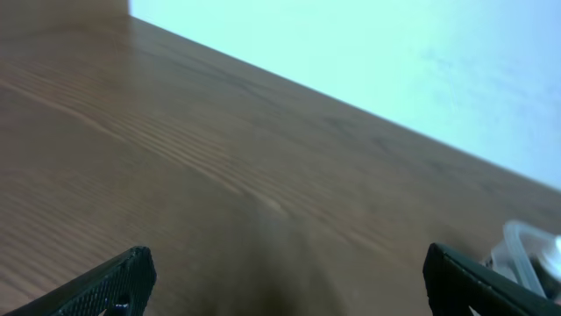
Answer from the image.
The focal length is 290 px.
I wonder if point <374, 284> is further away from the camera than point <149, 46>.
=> No.
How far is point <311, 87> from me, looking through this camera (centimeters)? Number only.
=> 60.7
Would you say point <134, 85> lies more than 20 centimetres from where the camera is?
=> Yes.
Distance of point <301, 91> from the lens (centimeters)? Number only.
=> 58.5
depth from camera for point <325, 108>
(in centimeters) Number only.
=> 55.9
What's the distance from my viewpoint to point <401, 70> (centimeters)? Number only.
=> 53.1
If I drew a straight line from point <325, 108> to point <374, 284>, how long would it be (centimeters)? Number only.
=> 35.1
